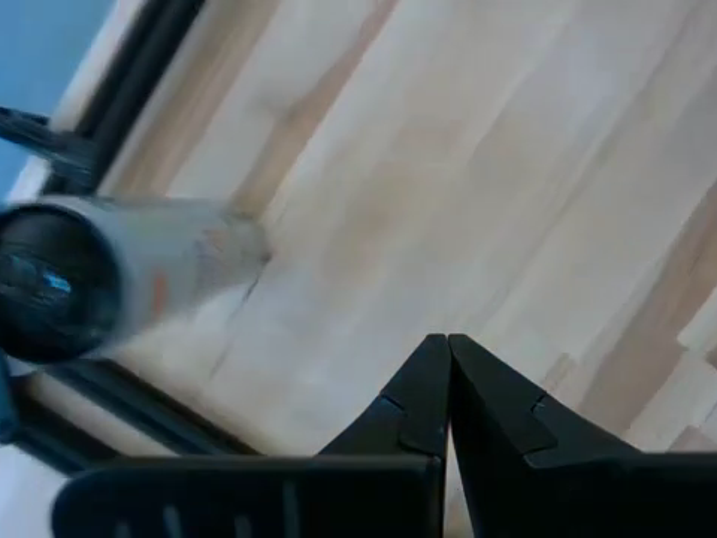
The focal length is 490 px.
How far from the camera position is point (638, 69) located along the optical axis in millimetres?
275

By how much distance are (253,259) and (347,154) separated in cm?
8.6

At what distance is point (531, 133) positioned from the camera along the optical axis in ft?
0.941

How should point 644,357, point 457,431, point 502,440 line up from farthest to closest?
point 644,357
point 457,431
point 502,440

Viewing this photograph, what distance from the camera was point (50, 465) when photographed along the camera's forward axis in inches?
12.97

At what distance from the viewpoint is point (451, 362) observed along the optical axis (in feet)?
0.286

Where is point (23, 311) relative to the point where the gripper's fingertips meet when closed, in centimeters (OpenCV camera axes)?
(-13.0, -0.6, 6.0)

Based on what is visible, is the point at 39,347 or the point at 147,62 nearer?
the point at 39,347

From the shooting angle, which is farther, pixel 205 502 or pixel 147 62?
pixel 147 62

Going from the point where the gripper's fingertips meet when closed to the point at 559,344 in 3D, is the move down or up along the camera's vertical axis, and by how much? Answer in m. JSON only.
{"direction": "down", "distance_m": 0.029}

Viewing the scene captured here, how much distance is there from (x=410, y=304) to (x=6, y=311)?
0.204 meters

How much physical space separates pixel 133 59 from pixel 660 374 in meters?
0.379

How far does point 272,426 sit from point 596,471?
12.34 inches

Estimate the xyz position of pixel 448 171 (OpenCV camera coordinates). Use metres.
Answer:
(0.056, -0.060, 0.295)

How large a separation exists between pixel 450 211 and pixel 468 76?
0.081 meters

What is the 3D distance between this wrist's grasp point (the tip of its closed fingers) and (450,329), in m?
0.204

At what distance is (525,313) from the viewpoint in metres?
0.301

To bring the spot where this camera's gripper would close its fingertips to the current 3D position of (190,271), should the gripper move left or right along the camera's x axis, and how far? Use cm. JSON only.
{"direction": "left", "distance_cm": 9.2}

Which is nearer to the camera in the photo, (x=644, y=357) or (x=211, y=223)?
(x=211, y=223)

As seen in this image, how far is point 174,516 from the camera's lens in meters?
0.037

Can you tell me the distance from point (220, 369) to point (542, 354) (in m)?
0.212

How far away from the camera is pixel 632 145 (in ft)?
0.920

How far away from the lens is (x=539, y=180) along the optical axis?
29.0 centimetres

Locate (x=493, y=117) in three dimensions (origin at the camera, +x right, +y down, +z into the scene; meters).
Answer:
(0.083, -0.092, 0.288)

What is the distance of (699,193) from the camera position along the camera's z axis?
27.9 centimetres

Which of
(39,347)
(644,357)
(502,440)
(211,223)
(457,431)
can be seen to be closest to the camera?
(502,440)

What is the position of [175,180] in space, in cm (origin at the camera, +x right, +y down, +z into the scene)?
(-11.4, -5.6, 31.6)
